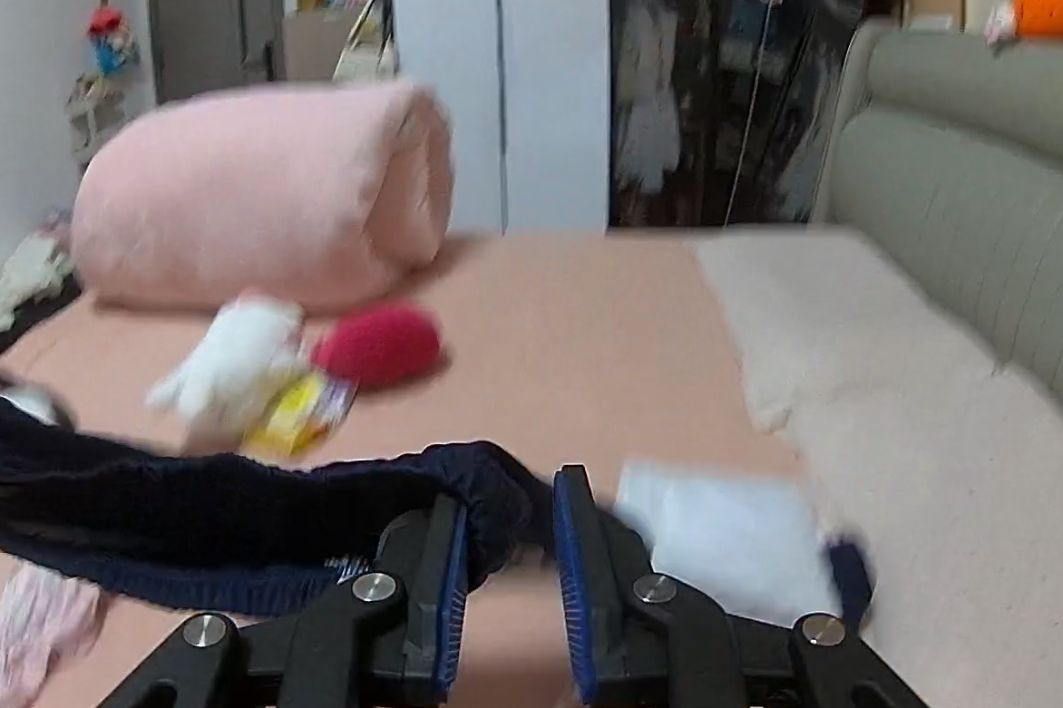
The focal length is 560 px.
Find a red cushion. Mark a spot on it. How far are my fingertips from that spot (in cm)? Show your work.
Where the fingertips would meet: pixel (514, 497), depth ≈ 12.9 cm
Red cushion: pixel (392, 343), depth ≈ 78.1 cm
Ahead = object depth - fingertip depth = 78.1 - 12.9 = 65.2 cm
Right of the fingertips ≈ -16.7 cm
Down from the fingertips ≈ -3.7 cm
Total distance = sqrt(ahead^2 + right^2 + down^2) = sqrt(65.2^2 + (-16.7)^2 + (-3.7)^2) = 67.4 cm
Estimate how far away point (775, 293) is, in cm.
95.3
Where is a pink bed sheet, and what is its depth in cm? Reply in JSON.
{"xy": [589, 351], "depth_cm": 88.9}
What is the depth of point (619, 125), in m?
1.99
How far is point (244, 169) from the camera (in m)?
0.89
